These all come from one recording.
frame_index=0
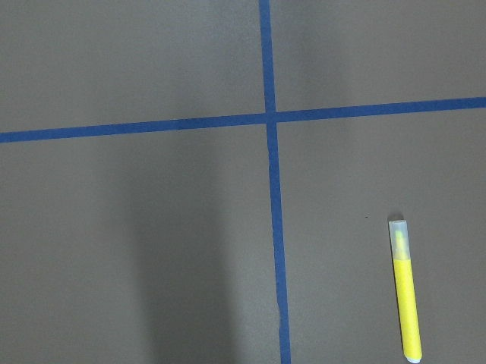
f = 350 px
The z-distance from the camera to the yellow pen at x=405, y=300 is 0.329 meters.
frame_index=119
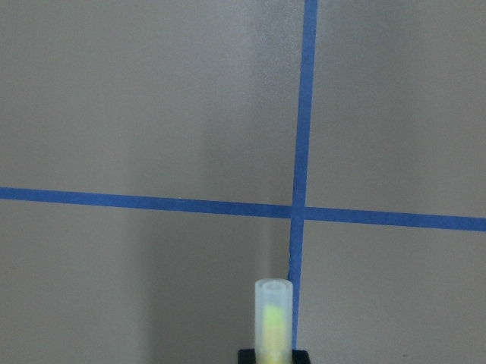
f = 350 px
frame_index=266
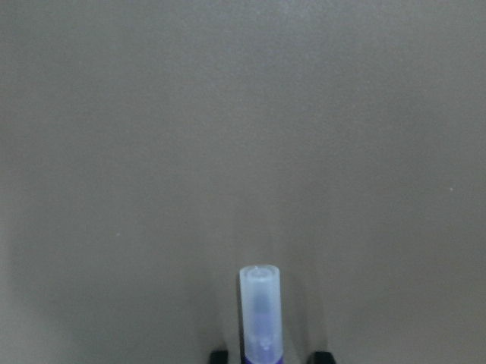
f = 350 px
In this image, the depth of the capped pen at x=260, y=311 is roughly 0.137 meters.
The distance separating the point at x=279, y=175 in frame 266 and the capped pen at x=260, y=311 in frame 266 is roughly 0.054 meters.
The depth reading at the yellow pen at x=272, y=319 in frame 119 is 0.150 meters.
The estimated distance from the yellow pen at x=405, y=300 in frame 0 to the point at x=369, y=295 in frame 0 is 0.032 meters.
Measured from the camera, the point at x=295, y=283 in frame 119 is 0.272 meters away.
